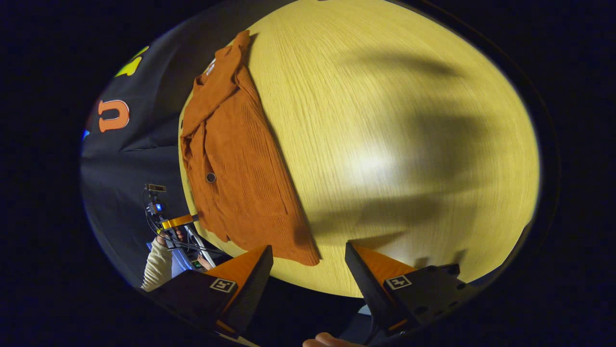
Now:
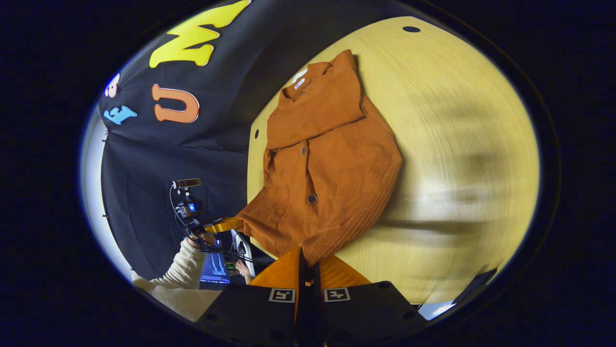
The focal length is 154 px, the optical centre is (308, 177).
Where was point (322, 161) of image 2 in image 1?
[213, 138]
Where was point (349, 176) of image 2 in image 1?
[229, 147]
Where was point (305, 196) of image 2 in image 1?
[205, 175]
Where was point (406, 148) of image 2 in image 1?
[268, 107]
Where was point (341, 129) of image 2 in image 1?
[224, 105]
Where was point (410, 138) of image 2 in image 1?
[272, 96]
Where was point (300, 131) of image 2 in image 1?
[198, 113]
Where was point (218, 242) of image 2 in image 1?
[175, 242]
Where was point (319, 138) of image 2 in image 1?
[212, 117]
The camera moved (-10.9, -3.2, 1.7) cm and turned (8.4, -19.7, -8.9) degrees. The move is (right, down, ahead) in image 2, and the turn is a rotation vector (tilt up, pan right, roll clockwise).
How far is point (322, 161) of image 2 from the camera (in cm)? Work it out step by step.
Match in image 1: (213, 138)
Lens distortion: too large to triangulate
Depth by eye ≈ 31.0 cm
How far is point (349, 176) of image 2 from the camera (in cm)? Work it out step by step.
Match in image 1: (229, 147)
Lens distortion: too large to triangulate
Depth by eye ≈ 25.4 cm
